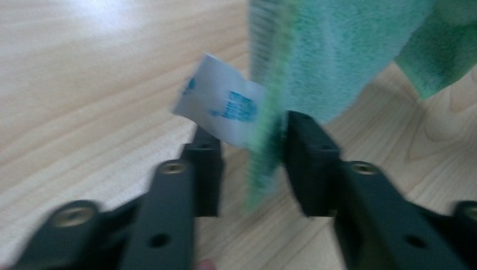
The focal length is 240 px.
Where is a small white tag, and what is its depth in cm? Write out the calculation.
Position in the image: (221, 98)
Edges: (189, 82), (255, 119)
Size in the image = √((255 - 189)² + (119 - 82)²) = 76 px
Real size ≈ 2.9 cm
Distance = focal length × real size / size in the image = 240 × 2.9 / 76 = 9.2 cm
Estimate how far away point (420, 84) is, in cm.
17.0
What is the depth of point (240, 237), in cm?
10.8
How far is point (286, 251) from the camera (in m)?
0.109
